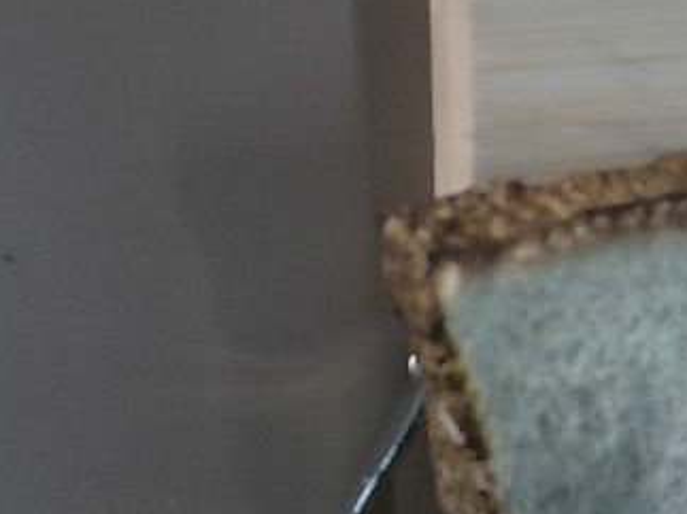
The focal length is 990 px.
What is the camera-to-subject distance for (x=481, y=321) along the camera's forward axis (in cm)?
11.9

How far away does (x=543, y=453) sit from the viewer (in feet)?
0.414

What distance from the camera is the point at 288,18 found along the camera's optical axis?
132 millimetres

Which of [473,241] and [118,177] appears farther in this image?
[118,177]

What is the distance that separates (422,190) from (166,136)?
0.036 m

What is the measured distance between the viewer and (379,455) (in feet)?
0.522

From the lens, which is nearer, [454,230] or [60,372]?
[454,230]

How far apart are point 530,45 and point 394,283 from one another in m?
0.035

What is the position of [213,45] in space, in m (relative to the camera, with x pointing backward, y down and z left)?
(-0.133, -0.028, 0.017)

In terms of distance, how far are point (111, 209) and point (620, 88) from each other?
7.1cm

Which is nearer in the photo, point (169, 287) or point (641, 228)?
point (641, 228)

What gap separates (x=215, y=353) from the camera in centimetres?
15.0

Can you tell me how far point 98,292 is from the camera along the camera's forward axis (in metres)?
0.144

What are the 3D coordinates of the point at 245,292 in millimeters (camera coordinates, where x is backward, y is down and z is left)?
(-146, 5, 14)

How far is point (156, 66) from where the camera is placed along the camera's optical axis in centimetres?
13.3

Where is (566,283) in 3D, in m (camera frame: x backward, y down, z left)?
(-0.120, 0.003, -0.027)

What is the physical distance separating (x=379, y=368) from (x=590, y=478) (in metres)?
0.038

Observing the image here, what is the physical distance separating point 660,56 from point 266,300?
6.6cm

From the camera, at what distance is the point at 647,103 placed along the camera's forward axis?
12.9 cm

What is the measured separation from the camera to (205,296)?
0.146 metres

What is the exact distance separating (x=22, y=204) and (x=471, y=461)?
69 mm
